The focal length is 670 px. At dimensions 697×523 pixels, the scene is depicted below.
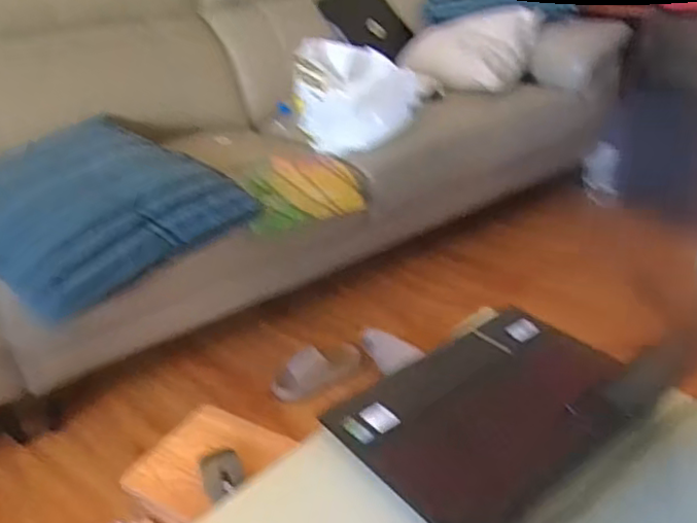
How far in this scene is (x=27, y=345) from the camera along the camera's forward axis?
4.378 feet

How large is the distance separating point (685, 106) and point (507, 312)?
1450 mm

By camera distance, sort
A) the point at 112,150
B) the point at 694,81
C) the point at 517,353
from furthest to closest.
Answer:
the point at 694,81 > the point at 112,150 > the point at 517,353

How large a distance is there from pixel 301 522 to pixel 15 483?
935mm

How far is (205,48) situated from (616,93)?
127.6 centimetres

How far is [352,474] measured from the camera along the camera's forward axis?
26.96 inches

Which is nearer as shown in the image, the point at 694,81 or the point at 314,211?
the point at 314,211

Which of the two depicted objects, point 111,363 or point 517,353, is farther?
point 111,363

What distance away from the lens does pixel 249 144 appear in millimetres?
1638

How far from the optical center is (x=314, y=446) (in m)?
0.74

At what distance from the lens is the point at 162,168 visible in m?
1.31

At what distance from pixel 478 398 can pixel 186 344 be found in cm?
89.3

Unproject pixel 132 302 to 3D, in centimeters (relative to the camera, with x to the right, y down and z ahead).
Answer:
(-46.7, 8.8, 145.2)

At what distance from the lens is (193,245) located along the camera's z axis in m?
1.26

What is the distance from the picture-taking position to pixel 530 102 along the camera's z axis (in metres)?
1.92

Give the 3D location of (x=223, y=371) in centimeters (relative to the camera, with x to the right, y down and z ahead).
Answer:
(-29.3, 25.7, 157.7)

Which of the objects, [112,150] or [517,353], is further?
[112,150]

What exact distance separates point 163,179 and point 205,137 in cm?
39.1

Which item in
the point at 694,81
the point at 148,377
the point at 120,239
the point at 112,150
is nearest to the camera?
the point at 120,239

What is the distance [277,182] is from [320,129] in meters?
0.22

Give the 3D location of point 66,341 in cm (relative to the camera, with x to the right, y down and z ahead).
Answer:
(-58.2, 16.5, 138.6)

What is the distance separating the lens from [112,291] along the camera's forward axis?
1.18 metres

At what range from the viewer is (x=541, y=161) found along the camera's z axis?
2181 millimetres
